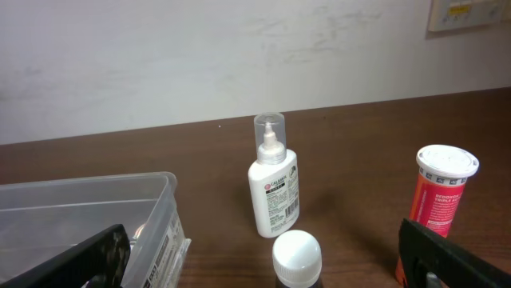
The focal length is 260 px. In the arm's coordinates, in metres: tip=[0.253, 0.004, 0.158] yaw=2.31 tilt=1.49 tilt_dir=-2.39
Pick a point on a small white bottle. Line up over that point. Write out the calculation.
Small white bottle: pixel (274, 170)
Where the gripper would land: below the image
Offset right in the image ≈ 0.011 m
Offset up in the image ≈ 0.147 m
Image right, in the arm's axes = (cos(yaw), sin(yaw)) = (cos(2.31), sin(2.31)) = (-0.674, 0.739)
Image up, in the arm's axes = (-sin(yaw), cos(yaw)) = (-0.739, -0.674)
Move = offset right × image right + offset up × image up = 0.011 × (-0.674, 0.739) + 0.147 × (-0.739, -0.674) = (-0.116, -0.091) m
Target = tip + move = (0.253, 0.004) + (-0.116, -0.091) = (0.137, -0.087) m
Length of the move = √((-0.116)² + (-0.091)²) = 0.147 m
Already lined up (within 0.02 m)? 0.147 ≥ 0.02, so no
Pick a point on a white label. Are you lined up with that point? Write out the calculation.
White label: pixel (281, 189)
Where the gripper would land: below the image
Offset right in the image ≈ 0.016 m
Offset up in the image ≈ 0.148 m
Image right, in the arm's axes = (cos(yaw), sin(yaw)) = (cos(2.31), sin(2.31)) = (-0.674, 0.739)
Image up, in the arm's axes = (-sin(yaw), cos(yaw)) = (-0.739, -0.674)
Move = offset right × image right + offset up × image up = 0.016 × (-0.674, 0.739) + 0.148 × (-0.739, -0.674) = (-0.120, -0.088) m
Target = tip + move = (0.253, 0.004) + (-0.120, -0.088) = (0.133, -0.084) m
Length of the move = √((-0.120)² + (-0.088)²) = 0.149 m
Lined up (within 0.02 m)? 0.149 ≥ 0.02, so no
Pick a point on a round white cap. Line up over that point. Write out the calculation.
Round white cap: pixel (445, 160)
Where the gripper would land: below the image
Offset right in the image ≈ 0.125 m
Offset up in the image ≈ 0.077 m
Image right, in the arm's axes = (cos(yaw), sin(yaw)) = (cos(2.31), sin(2.31)) = (-0.674, 0.739)
Image up, in the arm's axes = (-sin(yaw), cos(yaw)) = (-0.739, -0.674)
Move = offset right × image right + offset up × image up = 0.125 × (-0.674, 0.739) + 0.077 × (-0.739, -0.674) = (-0.141, 0.040) m
Target = tip + move = (0.253, 0.004) + (-0.141, 0.040) = (0.112, 0.044) m
Length of the move = √((-0.141)² + 0.040²) = 0.147 m
Already lined up (within 0.02 m)? 0.147 ≥ 0.02, so no
